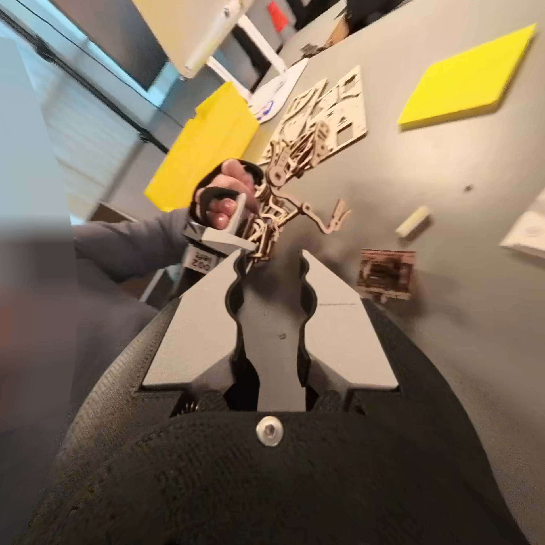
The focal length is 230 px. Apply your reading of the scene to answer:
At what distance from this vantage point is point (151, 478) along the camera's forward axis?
4.3 cm

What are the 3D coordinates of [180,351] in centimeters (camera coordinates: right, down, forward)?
(-2.9, 2.5, 7.2)

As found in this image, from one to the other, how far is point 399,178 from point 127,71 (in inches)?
59.13

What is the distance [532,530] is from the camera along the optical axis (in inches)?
3.83

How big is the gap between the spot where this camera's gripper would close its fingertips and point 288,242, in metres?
0.14

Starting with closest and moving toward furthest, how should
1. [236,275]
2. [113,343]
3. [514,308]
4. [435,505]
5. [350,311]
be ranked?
[435,505] < [350,311] < [236,275] < [514,308] < [113,343]

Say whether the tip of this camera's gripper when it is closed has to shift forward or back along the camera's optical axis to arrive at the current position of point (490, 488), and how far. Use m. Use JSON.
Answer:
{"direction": "back", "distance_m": 0.108}

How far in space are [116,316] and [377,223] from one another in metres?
0.33

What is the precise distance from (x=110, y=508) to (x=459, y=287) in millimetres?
191

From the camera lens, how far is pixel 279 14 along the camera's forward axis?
3.797ft

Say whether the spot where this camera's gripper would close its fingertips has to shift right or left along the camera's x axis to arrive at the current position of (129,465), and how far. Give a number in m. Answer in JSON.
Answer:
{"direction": "left", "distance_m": 0.028}

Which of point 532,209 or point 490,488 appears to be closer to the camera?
point 490,488

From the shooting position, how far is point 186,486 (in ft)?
0.14

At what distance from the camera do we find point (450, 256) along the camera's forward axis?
16.2 cm

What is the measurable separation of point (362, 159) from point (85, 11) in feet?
4.93

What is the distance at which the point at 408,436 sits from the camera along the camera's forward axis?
52 mm

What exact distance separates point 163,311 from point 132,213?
2951mm

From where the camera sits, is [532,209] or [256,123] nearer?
[532,209]

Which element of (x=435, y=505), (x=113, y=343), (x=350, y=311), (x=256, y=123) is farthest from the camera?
(x=256, y=123)

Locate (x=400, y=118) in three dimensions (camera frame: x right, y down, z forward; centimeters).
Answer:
(13.5, -16.2, 24.0)

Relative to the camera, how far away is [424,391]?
0.202 feet

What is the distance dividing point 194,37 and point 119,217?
241.2cm

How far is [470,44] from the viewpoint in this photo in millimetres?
231

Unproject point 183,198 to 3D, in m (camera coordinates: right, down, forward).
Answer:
(-0.185, -0.155, 0.477)

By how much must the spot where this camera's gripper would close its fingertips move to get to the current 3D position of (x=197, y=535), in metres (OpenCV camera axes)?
(-0.012, 0.057, -0.116)

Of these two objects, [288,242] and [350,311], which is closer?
[350,311]

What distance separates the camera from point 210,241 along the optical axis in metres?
0.20
